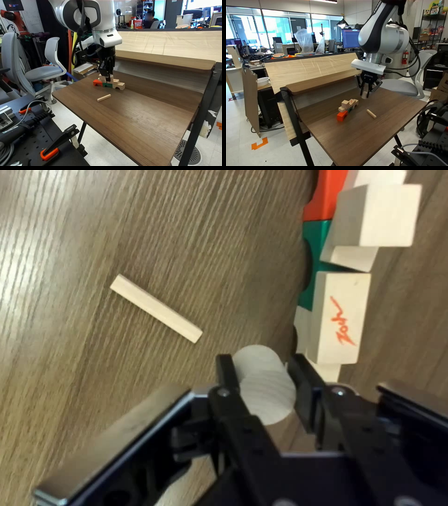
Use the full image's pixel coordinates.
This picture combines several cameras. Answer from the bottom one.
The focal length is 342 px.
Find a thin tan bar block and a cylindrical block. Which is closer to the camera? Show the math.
Thin tan bar block: pixel (155, 308), depth ≈ 23.3 cm
Cylindrical block: pixel (267, 396), depth ≈ 15.9 cm
Depths: 15.9 < 23.3
Closer to the camera: cylindrical block
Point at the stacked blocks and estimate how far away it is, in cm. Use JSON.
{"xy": [340, 317], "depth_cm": 21.9}
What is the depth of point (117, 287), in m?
0.23
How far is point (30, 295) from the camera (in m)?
0.23
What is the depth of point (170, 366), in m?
0.26
